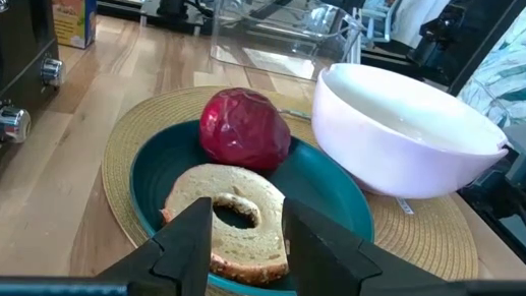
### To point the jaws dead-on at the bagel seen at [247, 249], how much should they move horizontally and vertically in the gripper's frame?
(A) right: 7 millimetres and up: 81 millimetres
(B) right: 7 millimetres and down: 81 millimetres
(B)

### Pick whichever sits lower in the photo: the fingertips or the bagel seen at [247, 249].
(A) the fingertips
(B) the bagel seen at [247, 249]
(B)

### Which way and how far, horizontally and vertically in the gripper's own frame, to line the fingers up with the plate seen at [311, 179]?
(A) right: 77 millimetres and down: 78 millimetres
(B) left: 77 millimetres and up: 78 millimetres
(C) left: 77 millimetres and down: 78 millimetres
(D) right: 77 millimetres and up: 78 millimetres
(A)

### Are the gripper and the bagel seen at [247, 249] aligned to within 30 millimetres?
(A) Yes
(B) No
(B)

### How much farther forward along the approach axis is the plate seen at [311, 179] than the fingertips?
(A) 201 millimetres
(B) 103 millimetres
(A)

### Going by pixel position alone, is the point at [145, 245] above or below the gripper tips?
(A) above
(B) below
(B)

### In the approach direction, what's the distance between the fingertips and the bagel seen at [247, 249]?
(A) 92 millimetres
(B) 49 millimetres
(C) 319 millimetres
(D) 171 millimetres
(A)

